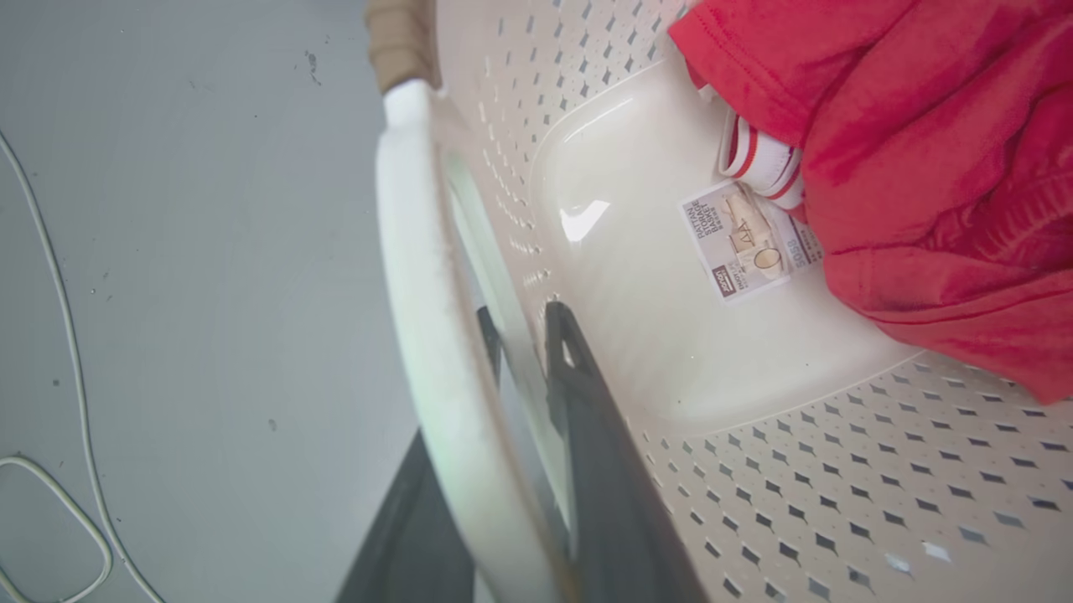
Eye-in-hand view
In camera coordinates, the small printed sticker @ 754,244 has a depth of 10.4 in.
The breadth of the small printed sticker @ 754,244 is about 2.4 in.
